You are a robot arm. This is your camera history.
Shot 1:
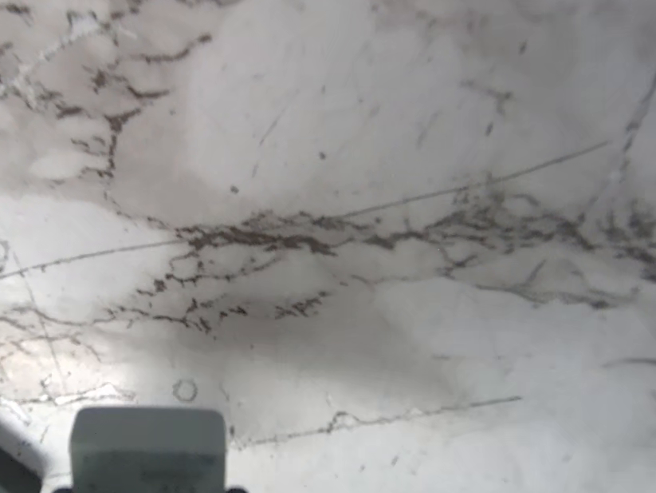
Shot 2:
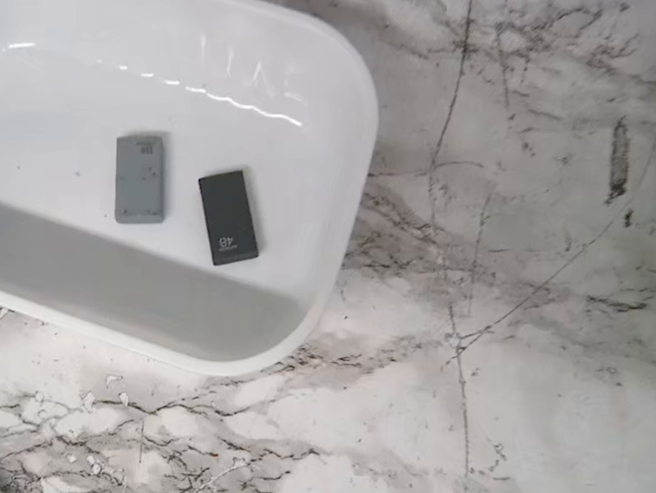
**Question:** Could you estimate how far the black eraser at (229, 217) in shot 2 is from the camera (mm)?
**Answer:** approximately 315 mm

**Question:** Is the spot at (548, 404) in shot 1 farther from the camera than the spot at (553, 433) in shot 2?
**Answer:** no

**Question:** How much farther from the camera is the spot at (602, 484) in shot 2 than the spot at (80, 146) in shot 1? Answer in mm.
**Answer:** 198 mm

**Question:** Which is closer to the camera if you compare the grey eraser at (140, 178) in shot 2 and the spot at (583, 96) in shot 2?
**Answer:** the grey eraser at (140, 178) in shot 2

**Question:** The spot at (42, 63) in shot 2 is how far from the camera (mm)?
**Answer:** approximately 340 mm

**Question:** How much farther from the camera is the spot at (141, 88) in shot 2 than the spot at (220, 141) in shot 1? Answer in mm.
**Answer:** 228 mm

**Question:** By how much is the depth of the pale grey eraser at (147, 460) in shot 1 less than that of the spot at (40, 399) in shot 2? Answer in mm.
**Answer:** 204 mm

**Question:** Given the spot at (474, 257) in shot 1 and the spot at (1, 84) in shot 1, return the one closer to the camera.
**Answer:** the spot at (1, 84) in shot 1

